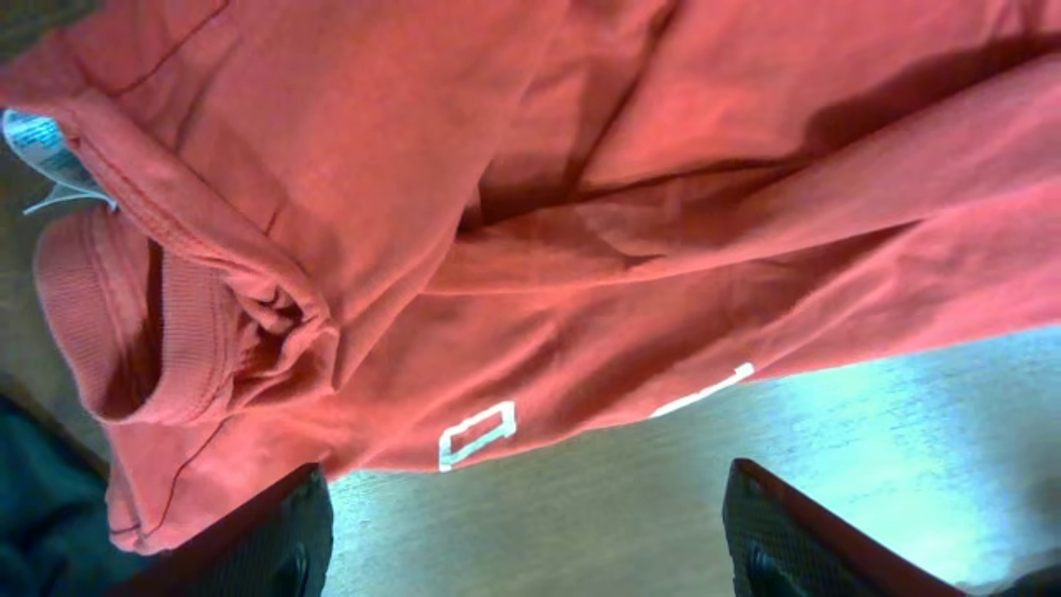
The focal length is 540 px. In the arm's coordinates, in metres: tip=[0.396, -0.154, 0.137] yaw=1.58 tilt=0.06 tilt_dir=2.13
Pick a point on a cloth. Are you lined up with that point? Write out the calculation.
Cloth: pixel (499, 216)
Going straight down, the gripper lands at: (512, 263)
Offset right in the image ≈ -0.004 m
Offset up in the image ≈ 0.012 m
Image right, in the arm's axes = (cos(yaw), sin(yaw)) = (cos(1.58), sin(1.58)) = (-0.009, 1.000)
Image up, in the arm's axes = (-sin(yaw), cos(yaw)) = (-1.000, -0.009)
Move = offset right · image right + offset up · image up = -0.004 · (-0.009, 1.000) + 0.012 · (-1.000, -0.009) = (-0.012, -0.004) m
Goal = tip + move = (0.396, -0.154) + (-0.012, -0.004) = (0.384, -0.158) m
Length of the move = √((-0.012)² + (-0.004)²) = 0.013 m
Lined up (within 0.02 m)? 0.013 < 0.02, so yes
